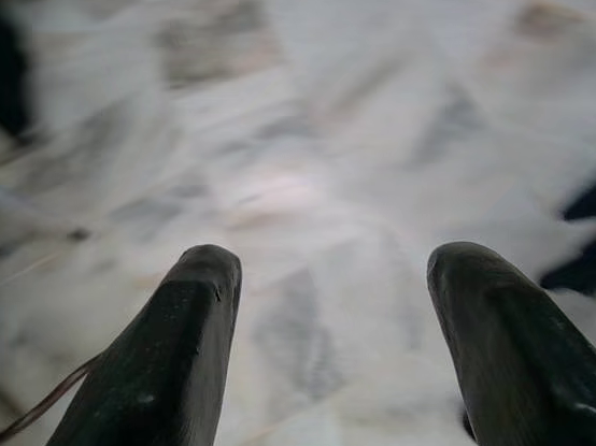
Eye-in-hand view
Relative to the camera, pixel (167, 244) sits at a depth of 98.0 cm.
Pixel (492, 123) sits 90.0 cm from the camera.
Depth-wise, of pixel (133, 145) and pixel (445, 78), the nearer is pixel (445, 78).
